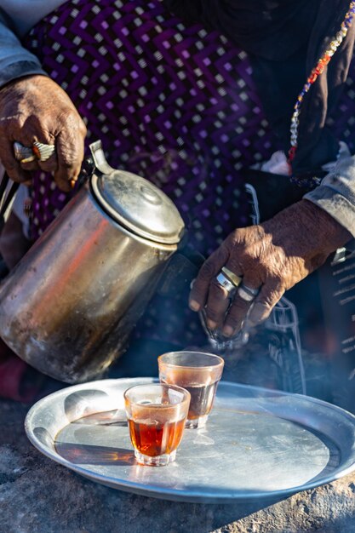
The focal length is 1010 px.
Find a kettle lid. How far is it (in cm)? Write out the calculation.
Location: (139, 206)
Edges: (93, 174), (181, 236)
Size in pixels = sqrt((181 - 93)^2 + (236 - 174)^2) = 108 px
Physical size ≈ 11.5 cm
Depth = focal length * physical size / size in pixels = 1010 * 11.5 / 108 = 107.5 cm
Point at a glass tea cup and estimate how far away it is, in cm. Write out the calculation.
Location: (156, 421)
Edges: (154, 465), (157, 383)
Size in pixels = sqrt((157 - 154)^2 + (465 - 383)^2) = 82 px
Physical size ≈ 7.3 cm
Depth = focal length * physical size / size in pixels = 1010 * 7.3 / 82 = 89.9 cm
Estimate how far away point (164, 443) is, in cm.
89.6
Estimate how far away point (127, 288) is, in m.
1.102
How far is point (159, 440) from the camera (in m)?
0.892
